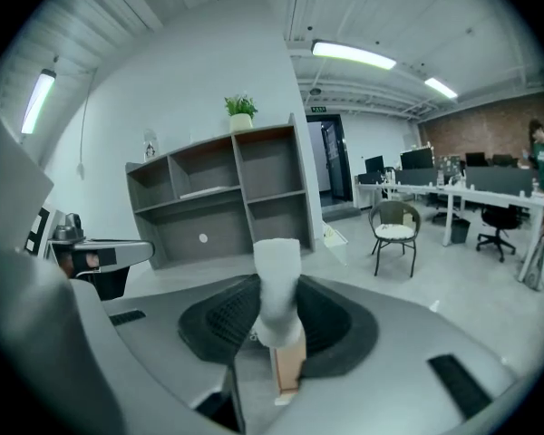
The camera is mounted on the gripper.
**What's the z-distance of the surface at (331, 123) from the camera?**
3.00 m

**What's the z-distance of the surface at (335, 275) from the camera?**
0.40 m

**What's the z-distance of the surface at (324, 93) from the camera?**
2.14 m

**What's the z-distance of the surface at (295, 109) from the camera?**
0.55 m

